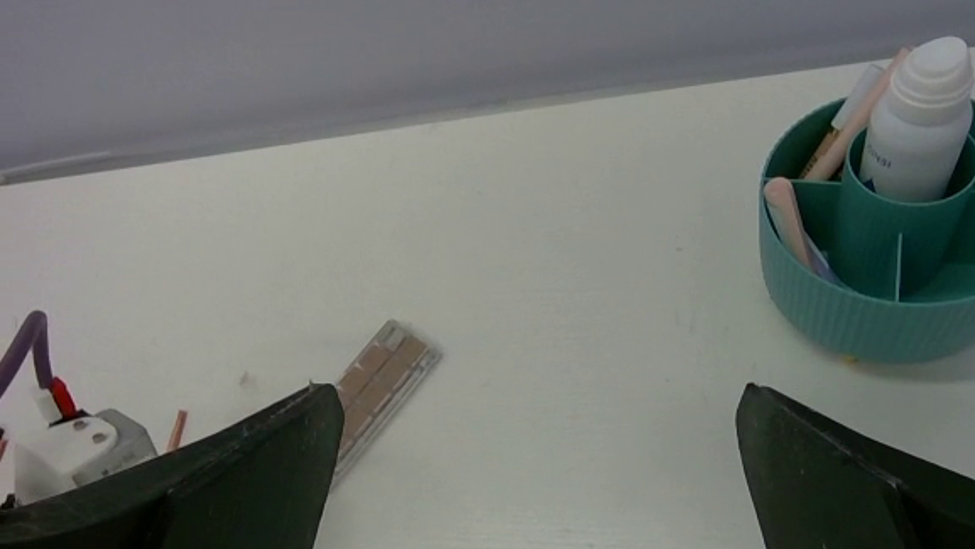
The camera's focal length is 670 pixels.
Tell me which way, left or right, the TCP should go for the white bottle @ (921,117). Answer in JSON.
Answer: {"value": "right"}
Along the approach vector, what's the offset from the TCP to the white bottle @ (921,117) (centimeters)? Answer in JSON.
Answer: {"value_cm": 17.7}
